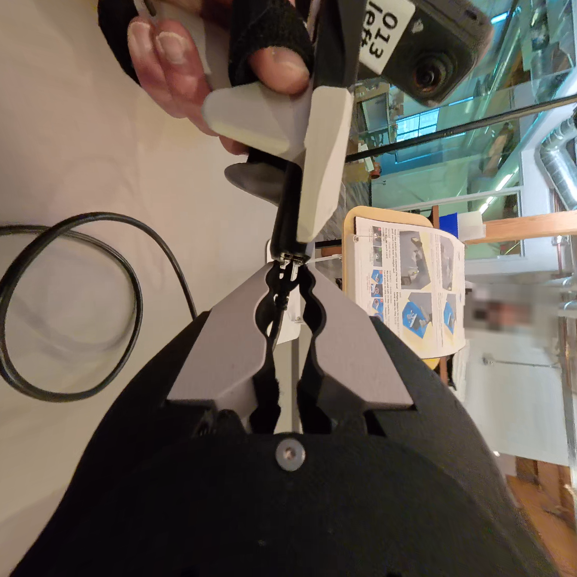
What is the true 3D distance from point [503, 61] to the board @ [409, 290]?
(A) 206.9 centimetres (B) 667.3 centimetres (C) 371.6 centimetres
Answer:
B
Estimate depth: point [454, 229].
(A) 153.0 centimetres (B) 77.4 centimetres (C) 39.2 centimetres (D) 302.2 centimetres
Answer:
A
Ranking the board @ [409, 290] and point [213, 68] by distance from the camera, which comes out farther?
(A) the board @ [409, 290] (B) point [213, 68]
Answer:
A
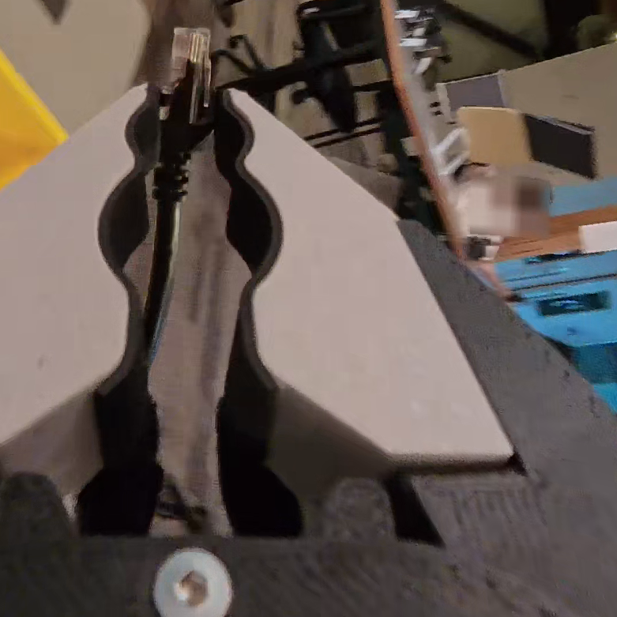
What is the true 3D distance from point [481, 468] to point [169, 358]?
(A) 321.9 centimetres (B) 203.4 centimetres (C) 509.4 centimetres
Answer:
B
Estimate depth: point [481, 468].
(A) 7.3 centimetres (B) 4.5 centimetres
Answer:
A
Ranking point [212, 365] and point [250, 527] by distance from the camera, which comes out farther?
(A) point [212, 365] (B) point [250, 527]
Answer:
A
